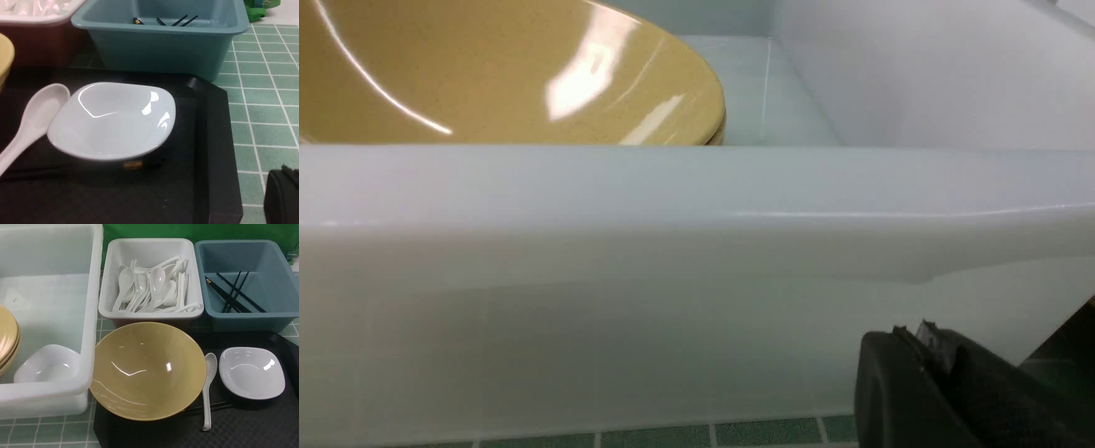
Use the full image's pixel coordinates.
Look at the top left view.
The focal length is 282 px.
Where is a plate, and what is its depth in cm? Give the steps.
Pixel: (113, 121)
Edges: (55, 117), (173, 127)
Span in the image = sqrt((173 - 55)^2 + (127 - 117)^2) = 118 px
Real span: about 12.7 cm
Distance = focal length * real span / span in the image = 282 * 12.7 / 118 = 30.4 cm
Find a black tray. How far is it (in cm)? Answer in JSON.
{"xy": [215, 140], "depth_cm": 28.6}
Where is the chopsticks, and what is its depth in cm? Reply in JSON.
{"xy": [133, 164], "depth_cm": 28.1}
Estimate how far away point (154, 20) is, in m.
0.613
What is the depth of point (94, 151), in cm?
28.6
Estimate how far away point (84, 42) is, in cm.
50.0
